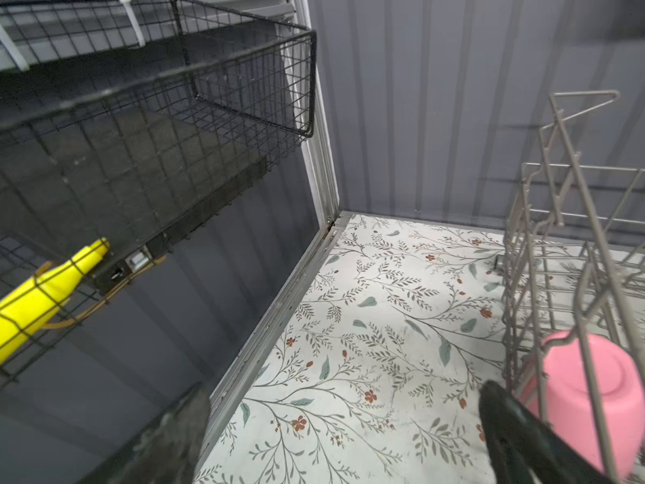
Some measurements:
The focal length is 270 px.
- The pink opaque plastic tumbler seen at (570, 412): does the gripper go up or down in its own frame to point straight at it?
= down
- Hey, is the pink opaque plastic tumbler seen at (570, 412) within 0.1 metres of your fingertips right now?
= no
